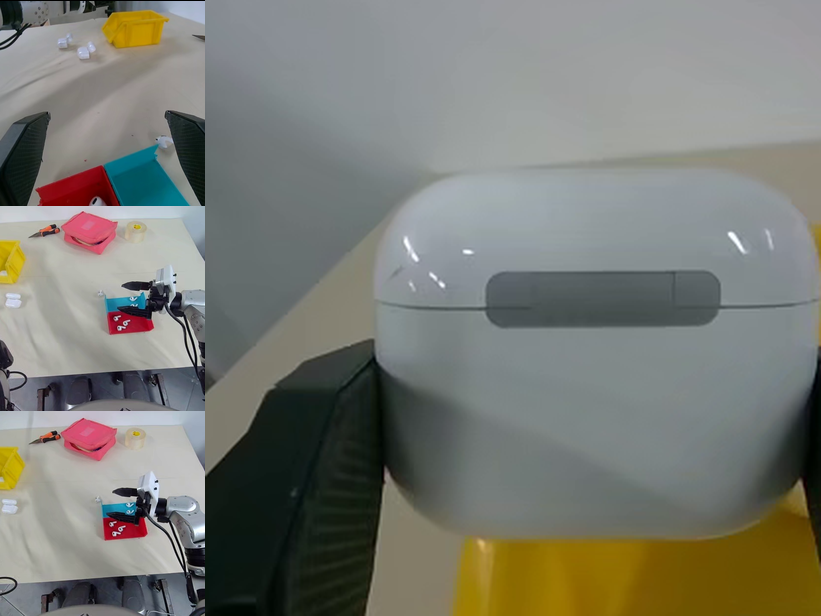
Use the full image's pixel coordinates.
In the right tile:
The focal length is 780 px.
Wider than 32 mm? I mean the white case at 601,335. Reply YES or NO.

YES

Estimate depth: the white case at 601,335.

Around 8.6 cm

